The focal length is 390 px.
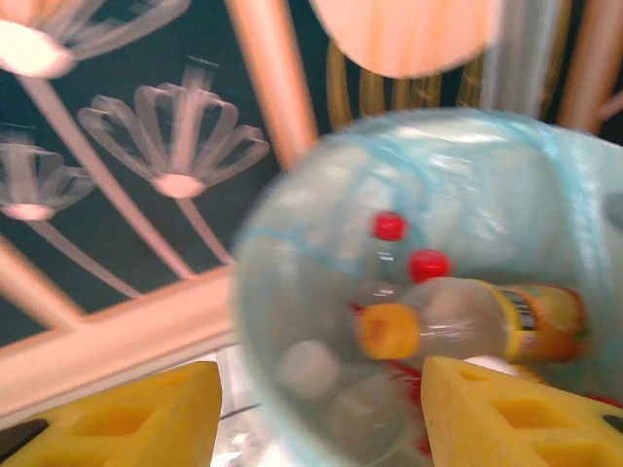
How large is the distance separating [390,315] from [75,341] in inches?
19.16

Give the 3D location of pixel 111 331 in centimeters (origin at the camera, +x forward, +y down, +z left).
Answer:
(52.6, 12.9, 27.5)

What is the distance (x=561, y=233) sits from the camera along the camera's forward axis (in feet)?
0.939

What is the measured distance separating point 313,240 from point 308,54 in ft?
0.615

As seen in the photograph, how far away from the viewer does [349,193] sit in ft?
1.011

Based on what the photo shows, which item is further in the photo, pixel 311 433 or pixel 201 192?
pixel 201 192

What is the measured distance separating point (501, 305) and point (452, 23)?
297 mm

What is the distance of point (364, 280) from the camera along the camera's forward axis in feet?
1.112

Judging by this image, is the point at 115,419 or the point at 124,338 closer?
the point at 115,419

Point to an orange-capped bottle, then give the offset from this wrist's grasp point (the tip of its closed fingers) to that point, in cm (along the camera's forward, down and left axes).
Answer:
[467, 326], offset (13.9, 1.9, -9.3)

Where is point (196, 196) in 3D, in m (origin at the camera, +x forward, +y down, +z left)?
(0.430, -0.046, 0.129)

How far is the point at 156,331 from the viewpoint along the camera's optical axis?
0.551 metres

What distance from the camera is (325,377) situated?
0.783 feet

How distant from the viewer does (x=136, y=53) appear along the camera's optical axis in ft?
1.070

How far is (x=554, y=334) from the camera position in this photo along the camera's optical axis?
259mm

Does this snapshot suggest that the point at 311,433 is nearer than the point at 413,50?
Yes

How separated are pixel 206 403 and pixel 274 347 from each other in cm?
17.0

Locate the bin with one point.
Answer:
(292,292)

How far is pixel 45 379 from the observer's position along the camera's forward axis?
21.63 inches
